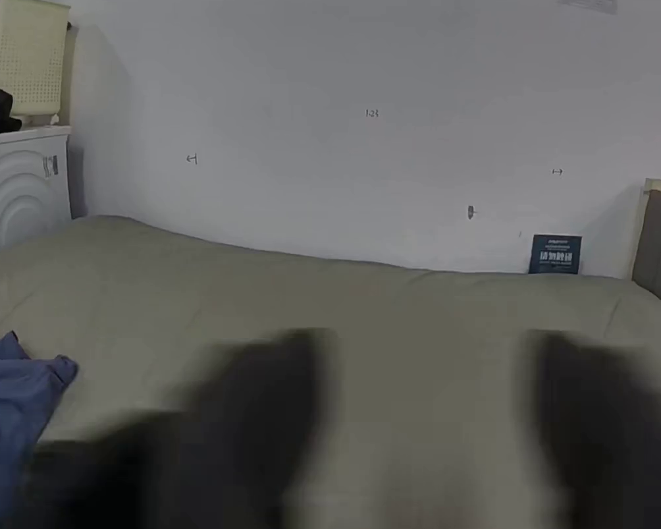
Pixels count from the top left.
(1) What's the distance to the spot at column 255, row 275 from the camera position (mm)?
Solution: 1049 millimeters
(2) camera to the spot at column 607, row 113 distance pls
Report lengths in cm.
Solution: 87.7 centimeters
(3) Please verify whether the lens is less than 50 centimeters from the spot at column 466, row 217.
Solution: nope
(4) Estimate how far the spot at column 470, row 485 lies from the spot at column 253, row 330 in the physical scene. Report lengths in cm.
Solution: 51.2 centimeters
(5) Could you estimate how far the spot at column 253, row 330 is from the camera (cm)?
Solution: 79.4 centimeters
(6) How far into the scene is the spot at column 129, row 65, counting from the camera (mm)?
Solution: 1217 millimeters
